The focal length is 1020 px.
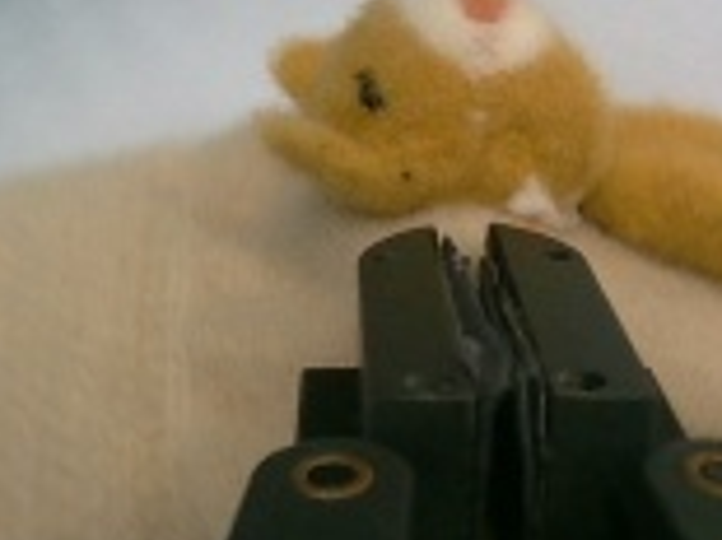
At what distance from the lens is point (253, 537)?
0.220 feet

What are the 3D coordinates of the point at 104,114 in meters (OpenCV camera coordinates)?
(-0.047, -0.028, 0.185)

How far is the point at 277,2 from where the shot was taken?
19.7 centimetres

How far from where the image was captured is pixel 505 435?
8.4 cm

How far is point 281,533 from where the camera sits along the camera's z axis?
6.7 centimetres

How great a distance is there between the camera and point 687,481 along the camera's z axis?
7.1 centimetres

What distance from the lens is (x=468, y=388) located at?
8.1 centimetres

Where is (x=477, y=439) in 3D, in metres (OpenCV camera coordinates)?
(0.009, 0.013, 0.080)

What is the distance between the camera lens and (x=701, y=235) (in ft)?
0.483

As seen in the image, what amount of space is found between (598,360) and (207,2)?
0.139m

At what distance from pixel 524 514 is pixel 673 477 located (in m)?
0.013

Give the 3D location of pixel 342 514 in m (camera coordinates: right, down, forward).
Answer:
(-0.001, 0.017, 0.069)

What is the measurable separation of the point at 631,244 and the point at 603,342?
0.239 feet

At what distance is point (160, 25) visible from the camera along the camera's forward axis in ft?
0.639

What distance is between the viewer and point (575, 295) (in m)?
0.094

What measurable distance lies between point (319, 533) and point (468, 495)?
0.017 metres
